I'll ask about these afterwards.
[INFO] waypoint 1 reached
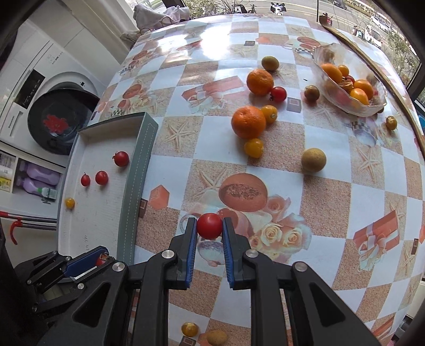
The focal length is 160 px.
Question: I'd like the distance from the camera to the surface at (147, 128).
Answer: Around 7.9 inches

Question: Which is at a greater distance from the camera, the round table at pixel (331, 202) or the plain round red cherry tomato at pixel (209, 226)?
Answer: The round table

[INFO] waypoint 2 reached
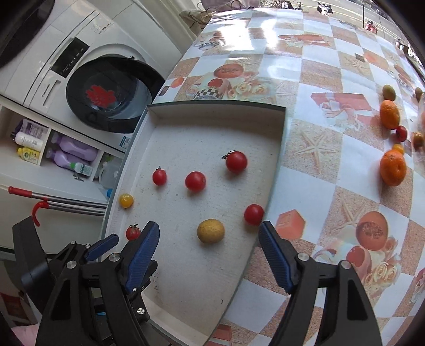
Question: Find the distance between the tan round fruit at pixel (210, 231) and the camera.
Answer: Around 5.9 inches

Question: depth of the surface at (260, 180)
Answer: Around 6.5 inches

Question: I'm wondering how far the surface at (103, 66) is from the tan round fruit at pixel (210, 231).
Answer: Around 22.7 inches

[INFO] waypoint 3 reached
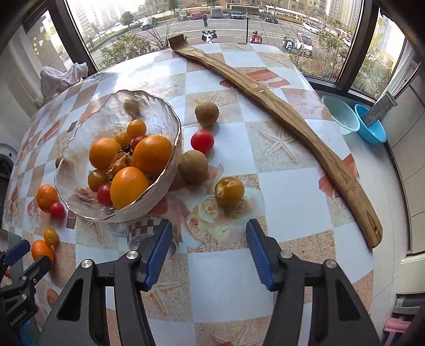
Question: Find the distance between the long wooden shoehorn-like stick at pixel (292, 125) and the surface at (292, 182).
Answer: Around 2.3 inches

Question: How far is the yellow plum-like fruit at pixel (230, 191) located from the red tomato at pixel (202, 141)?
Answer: Around 2.1 inches

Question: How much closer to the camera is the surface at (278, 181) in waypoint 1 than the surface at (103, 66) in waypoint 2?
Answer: 7.3 inches

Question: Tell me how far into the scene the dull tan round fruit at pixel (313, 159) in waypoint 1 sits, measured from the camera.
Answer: Around 5.3 inches

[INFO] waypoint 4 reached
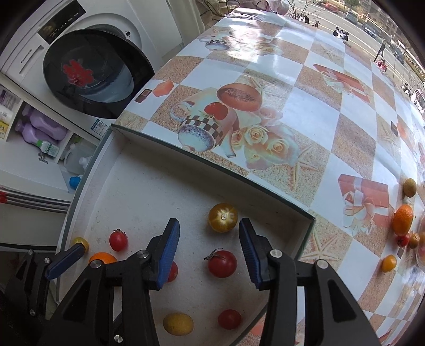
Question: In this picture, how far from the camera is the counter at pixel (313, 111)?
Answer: Around 5.6 inches

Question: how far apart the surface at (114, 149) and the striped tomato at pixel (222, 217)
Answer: Around 5.6 inches

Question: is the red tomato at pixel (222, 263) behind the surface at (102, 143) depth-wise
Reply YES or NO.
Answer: NO

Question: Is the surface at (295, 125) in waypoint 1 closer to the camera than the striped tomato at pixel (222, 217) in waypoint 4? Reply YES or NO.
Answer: NO

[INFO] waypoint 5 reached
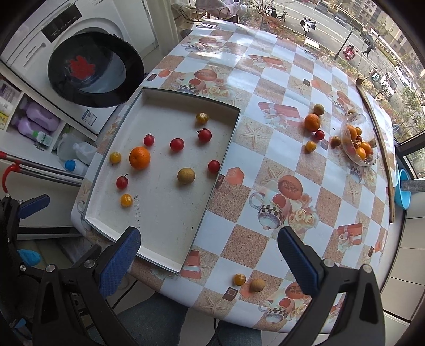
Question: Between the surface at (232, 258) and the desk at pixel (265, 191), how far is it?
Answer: Around 5.0 inches

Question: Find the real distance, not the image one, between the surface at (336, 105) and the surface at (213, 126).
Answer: Around 13.2 inches

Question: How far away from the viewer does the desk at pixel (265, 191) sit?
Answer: Around 10.5 inches

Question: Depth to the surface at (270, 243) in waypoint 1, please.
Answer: Around 5.9 inches

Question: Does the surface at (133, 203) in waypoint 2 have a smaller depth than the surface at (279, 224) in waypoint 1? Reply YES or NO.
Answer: NO

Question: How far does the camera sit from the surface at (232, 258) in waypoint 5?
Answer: Around 9.9 inches

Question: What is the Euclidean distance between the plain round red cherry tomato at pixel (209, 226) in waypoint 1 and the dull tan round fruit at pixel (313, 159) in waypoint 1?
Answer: Around 4.6 inches

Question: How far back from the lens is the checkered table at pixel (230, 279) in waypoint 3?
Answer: Around 4.3 inches

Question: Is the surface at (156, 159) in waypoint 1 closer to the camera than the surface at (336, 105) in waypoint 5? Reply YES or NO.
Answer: YES

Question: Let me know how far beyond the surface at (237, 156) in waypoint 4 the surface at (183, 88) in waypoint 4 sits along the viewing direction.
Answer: Around 1.3 inches

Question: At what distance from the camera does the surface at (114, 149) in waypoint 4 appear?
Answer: Around 6.4 inches

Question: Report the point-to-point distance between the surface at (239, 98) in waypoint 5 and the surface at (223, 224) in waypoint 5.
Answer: Around 9.6 inches

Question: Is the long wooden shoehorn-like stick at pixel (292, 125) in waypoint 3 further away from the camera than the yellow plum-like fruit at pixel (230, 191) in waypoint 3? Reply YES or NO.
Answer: YES

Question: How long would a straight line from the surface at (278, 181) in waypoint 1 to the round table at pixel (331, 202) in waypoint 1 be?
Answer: Around 2.7 inches

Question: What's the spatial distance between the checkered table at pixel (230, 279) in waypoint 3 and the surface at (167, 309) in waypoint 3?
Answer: Around 2.3 inches

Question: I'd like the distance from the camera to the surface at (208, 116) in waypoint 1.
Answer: Around 8.1 inches

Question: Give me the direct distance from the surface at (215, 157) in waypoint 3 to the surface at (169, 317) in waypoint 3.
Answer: Around 5.9 inches

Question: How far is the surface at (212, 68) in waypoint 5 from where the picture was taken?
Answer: Around 12.5 inches

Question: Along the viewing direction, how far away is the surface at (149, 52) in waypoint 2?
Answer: Around 28.9 inches

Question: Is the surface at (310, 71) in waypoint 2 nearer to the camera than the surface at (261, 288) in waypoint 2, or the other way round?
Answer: The surface at (261, 288) in waypoint 2

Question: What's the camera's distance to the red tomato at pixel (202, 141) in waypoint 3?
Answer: Around 5.6 inches

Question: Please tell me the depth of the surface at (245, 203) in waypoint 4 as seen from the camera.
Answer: Around 5.3 inches

